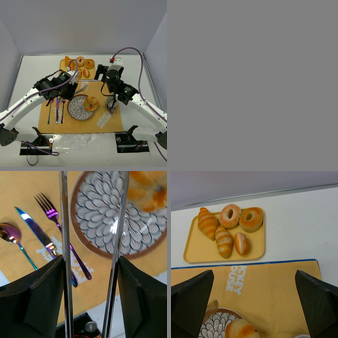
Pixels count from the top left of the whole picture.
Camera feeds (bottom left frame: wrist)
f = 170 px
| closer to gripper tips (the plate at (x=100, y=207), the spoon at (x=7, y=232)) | plate |
